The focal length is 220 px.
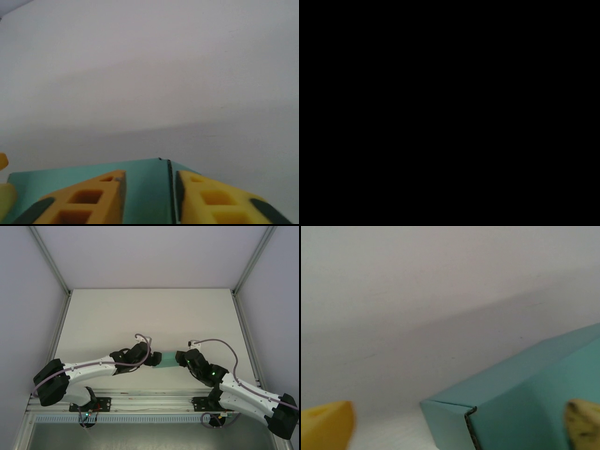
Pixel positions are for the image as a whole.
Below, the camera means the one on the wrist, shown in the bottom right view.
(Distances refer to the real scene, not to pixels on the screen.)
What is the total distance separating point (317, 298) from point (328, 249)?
1.80 inches

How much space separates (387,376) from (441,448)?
0.225ft

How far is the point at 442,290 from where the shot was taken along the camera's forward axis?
21.5cm

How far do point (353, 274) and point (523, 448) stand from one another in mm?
182

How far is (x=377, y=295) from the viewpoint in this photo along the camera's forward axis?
7.69 inches

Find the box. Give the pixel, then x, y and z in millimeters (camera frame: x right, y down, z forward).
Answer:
(542, 391), at (43, 25, 104)

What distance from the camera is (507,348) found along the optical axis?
22.3 centimetres

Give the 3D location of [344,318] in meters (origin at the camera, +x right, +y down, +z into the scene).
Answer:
(-0.086, -0.017, 0.183)

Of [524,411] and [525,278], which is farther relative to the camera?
[525,278]

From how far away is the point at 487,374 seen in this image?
17.2 centimetres

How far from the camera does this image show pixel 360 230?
0.203 meters

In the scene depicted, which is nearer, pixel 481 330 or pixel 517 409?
pixel 517 409

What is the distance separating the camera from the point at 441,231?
0.230 m

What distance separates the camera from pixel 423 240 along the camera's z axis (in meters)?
0.221

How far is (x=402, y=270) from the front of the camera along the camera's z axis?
0.207 m

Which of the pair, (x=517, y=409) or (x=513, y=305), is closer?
(x=517, y=409)

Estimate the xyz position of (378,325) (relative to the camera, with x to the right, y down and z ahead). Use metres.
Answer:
(-0.061, -0.011, 0.190)

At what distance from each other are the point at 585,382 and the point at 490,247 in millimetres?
182
